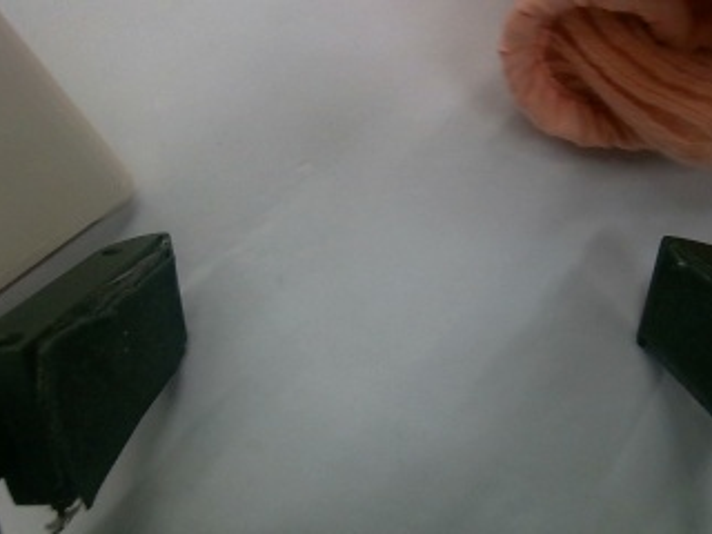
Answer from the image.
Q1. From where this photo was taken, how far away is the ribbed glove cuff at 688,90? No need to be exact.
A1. 92 millimetres

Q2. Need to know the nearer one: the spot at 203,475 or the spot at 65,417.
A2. The spot at 65,417

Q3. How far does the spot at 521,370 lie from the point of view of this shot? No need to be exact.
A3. 94 millimetres

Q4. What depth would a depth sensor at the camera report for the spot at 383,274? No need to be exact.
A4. 102 millimetres

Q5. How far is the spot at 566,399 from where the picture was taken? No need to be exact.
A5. 92 millimetres

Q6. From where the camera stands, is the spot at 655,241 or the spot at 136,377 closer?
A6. The spot at 136,377

